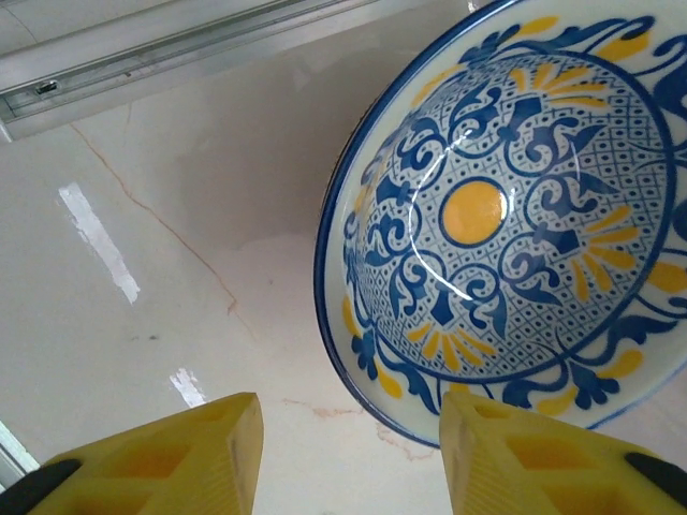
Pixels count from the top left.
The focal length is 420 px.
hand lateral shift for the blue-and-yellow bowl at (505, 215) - Right: 5 cm
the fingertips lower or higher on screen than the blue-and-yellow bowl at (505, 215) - Lower
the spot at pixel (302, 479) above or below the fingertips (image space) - Below
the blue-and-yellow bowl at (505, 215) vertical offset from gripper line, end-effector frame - Up: 2 cm
